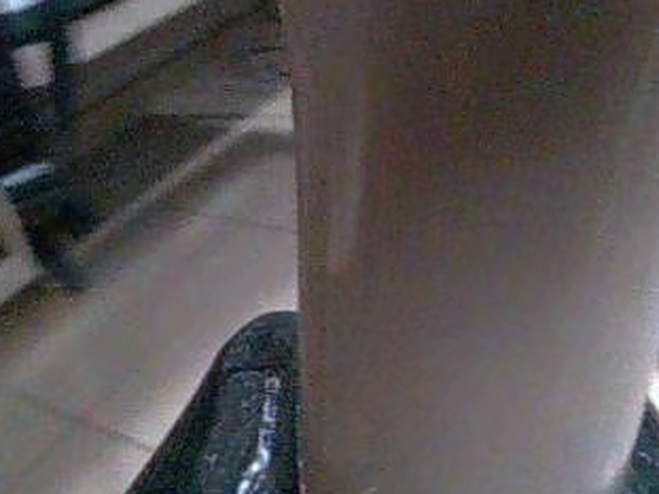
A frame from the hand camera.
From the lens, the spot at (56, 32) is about 55.5 centimeters away.
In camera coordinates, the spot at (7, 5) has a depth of 53.4 centimeters.
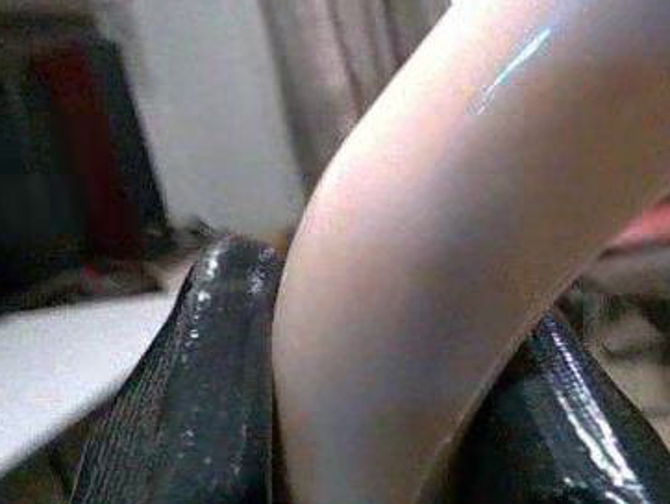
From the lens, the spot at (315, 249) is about 6.4 centimeters away.
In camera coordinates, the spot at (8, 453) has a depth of 88.2 centimeters.
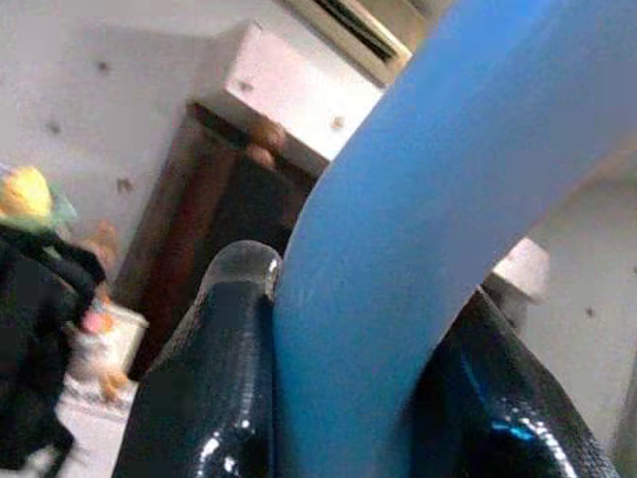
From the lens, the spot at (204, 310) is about 7.3 centimeters away.
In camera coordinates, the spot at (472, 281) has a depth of 6.3 centimeters.
